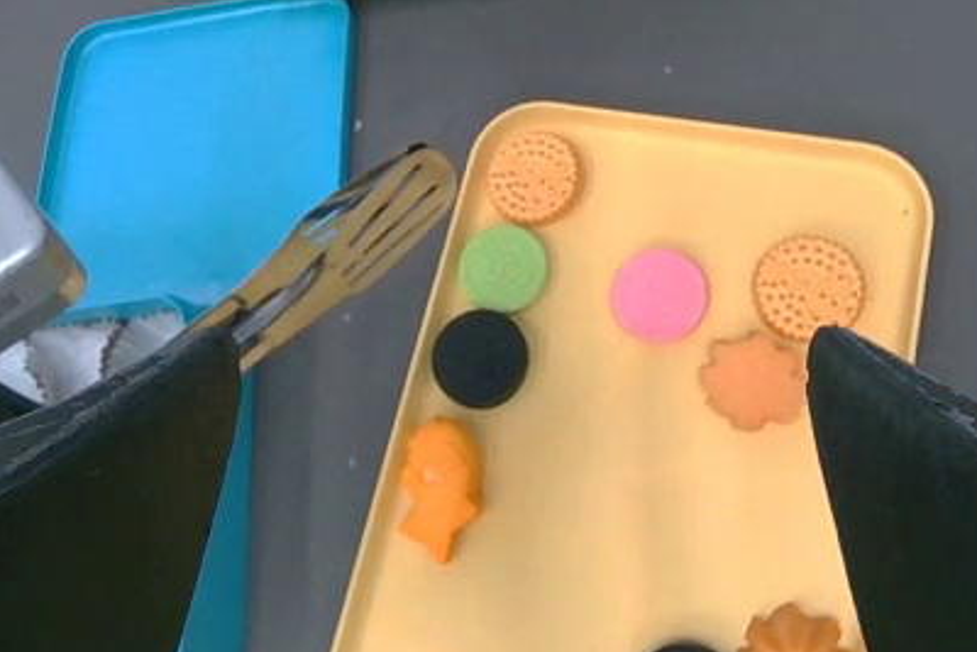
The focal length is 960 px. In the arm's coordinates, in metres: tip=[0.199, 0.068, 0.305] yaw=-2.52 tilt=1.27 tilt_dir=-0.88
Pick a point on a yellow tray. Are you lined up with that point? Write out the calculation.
Yellow tray: pixel (646, 526)
Spot straight below the gripper: (684, 513)
Offset right in the picture ≈ -0.017 m
Offset up in the picture ≈ -0.005 m
Picture right, in the arm's axes = (cos(yaw), sin(yaw)) = (cos(-2.52), sin(-2.52)) = (-0.813, -0.582)
Picture up, in the arm's axes = (-sin(yaw), cos(yaw)) = (0.582, -0.813)
Move = offset right × picture right + offset up × picture up = -0.017 × (-0.813, -0.582) + (-0.005) × (0.582, -0.813) = (0.011, 0.014) m
Goal = tip + move = (0.199, 0.068) + (0.011, 0.014) = (0.210, 0.082) m
Distance to move = √(0.011² + 0.014²) = 0.018 m
Lined up (within 0.02 m)? 0.018 < 0.02, so yes
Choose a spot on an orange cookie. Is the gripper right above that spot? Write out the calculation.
Orange cookie: pixel (807, 282)
Spot straight below the gripper: (684, 513)
Offset right in the picture ≈ 0.061 m
Offset up in the picture ≈ 0.097 m
Picture right, in the arm's axes = (cos(yaw), sin(yaw)) = (cos(-2.52), sin(-2.52)) = (-0.813, -0.582)
Picture up, in the arm's axes = (-sin(yaw), cos(yaw)) = (0.582, -0.813)
Move = offset right × picture right + offset up × picture up = 0.061 × (-0.813, -0.582) + 0.097 × (0.582, -0.813) = (0.007, -0.114) m
Goal = tip + move = (0.199, 0.068) + (0.007, -0.114) = (0.206, -0.046) m
Distance to move = √(0.007² + (-0.114)²) = 0.114 m
Lined up (within 0.02 m)? 0.114 ≥ 0.02, so no
